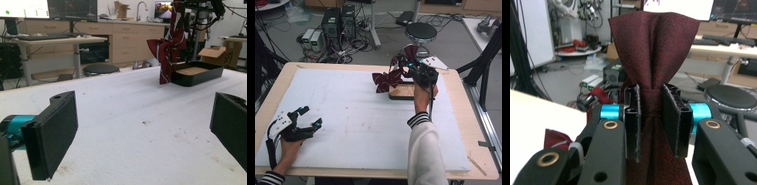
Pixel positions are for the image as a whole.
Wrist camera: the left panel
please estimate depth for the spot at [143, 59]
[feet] 11.1
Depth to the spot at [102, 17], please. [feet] 8.9
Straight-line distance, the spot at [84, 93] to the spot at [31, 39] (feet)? 3.8
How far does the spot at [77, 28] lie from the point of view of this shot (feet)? 7.8
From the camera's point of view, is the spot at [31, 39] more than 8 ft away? nope
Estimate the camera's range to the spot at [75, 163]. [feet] 0.6
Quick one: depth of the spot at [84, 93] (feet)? 1.1
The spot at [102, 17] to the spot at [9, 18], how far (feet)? 5.3
